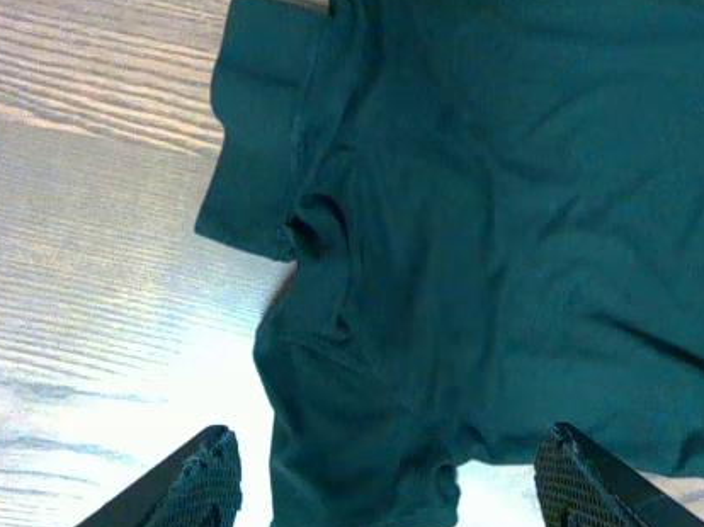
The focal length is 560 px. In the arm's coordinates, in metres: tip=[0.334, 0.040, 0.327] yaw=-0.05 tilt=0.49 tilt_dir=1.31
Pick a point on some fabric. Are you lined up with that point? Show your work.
Fabric: at (577, 169)
Where the gripper would land: (341, 309)
Error right in the picture ≈ 0.190 m
Error up in the picture ≈ 0.113 m
Picture right, in the arm's axes = (cos(yaw), sin(yaw)) = (cos(-0.05), sin(-0.05)) = (0.999, -0.050)
Picture up, in the arm's axes = (-sin(yaw), cos(yaw)) = (0.050, 0.999)
Move = error right × picture right + error up × picture up = 0.190 × (0.999, -0.050) + 0.113 × (0.050, 0.999) = (0.195, 0.103) m
New position = tip + move = (0.334, 0.040) + (0.195, 0.103) = (0.529, 0.143) m
Length of the move = √(0.195² + 0.103²) = 0.221 m
Lined up (within 0.02 m)? 0.221 ≥ 0.02, so no
